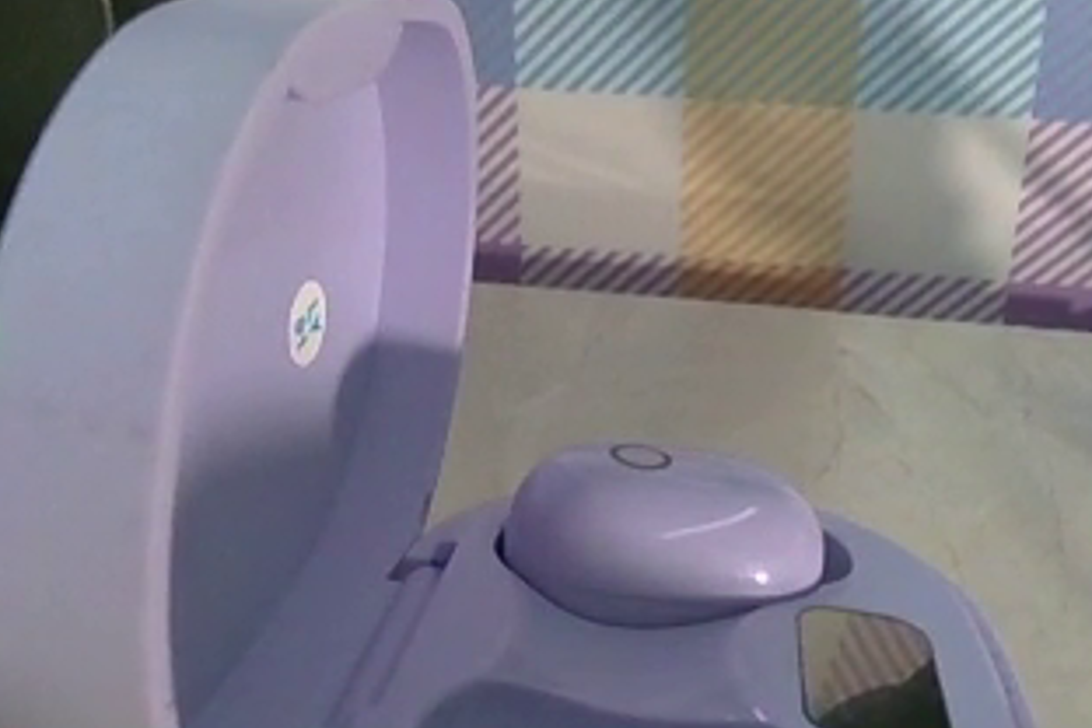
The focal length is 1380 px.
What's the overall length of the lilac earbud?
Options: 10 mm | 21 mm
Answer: 21 mm
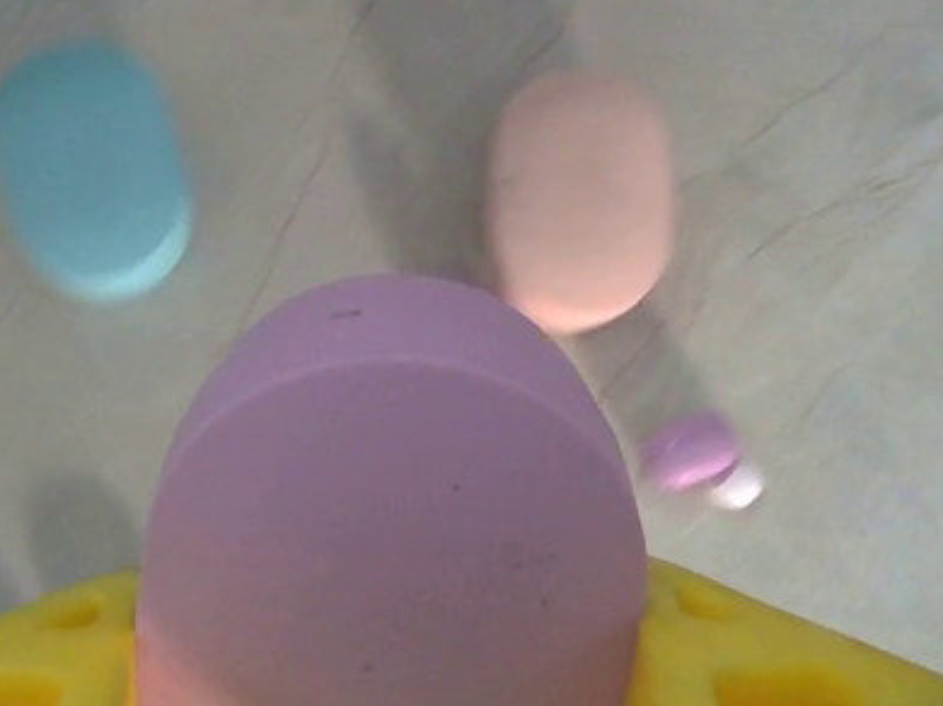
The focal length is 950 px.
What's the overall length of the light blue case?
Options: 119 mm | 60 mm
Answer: 60 mm
